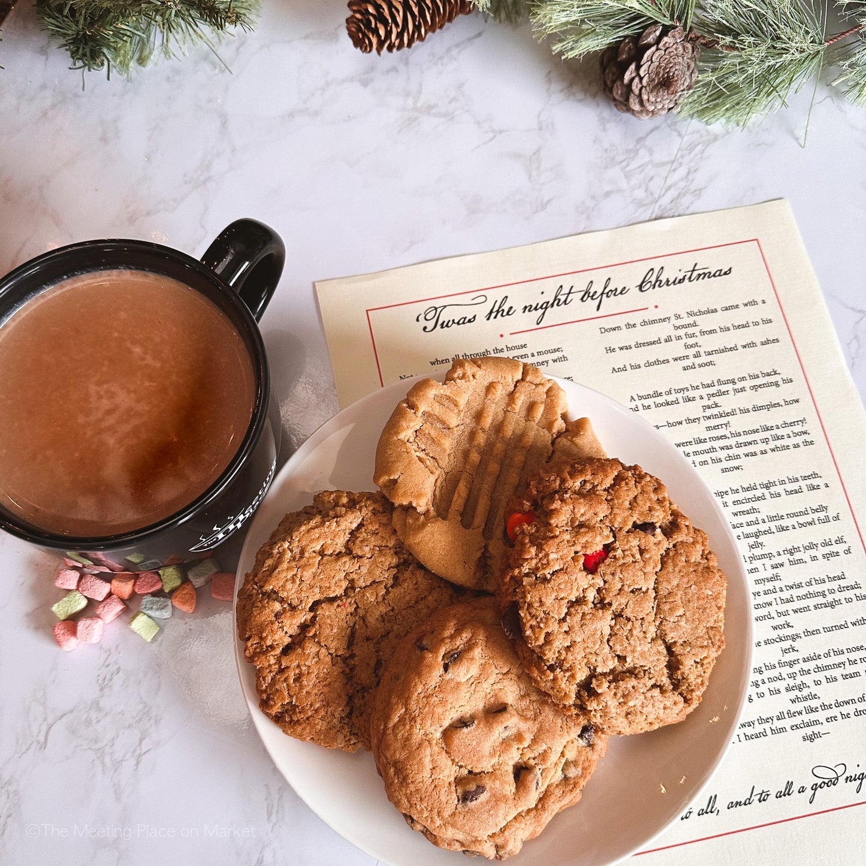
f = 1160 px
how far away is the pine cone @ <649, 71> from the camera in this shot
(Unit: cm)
53.5 cm.
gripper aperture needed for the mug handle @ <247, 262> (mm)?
28 mm.
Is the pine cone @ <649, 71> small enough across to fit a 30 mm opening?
No.
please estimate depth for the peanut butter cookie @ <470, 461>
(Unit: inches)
18.0 in.
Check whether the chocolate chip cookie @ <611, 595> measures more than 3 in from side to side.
Yes.
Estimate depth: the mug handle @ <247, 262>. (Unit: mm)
440 mm.
